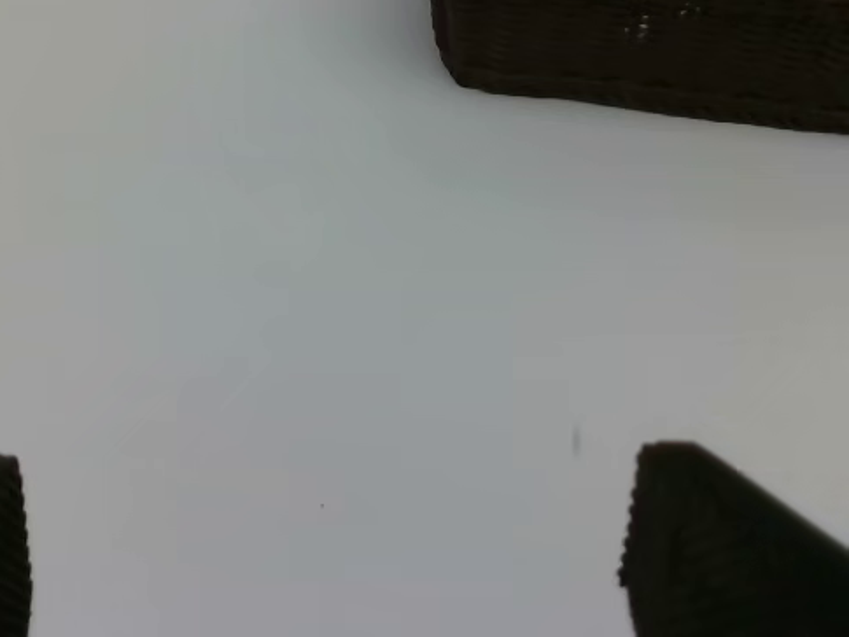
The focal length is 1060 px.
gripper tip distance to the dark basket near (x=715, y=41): 413 millimetres
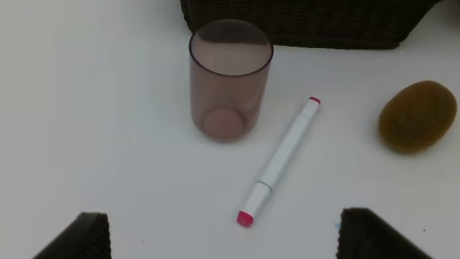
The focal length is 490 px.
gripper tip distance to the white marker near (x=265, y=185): 319 millimetres
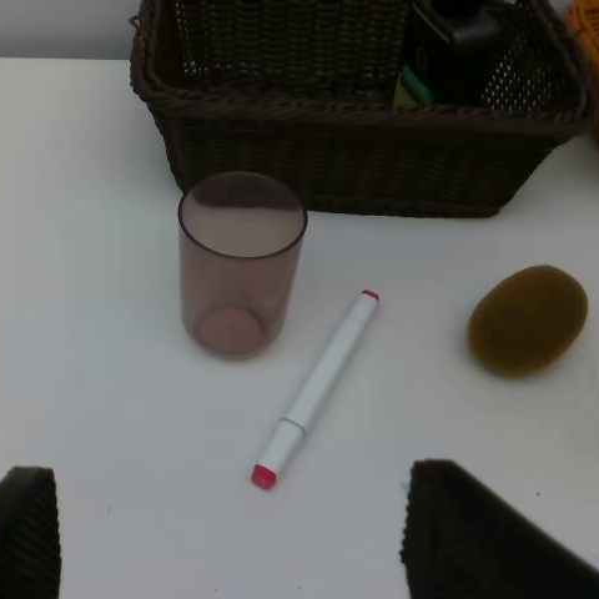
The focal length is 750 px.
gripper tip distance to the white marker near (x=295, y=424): 318 millimetres
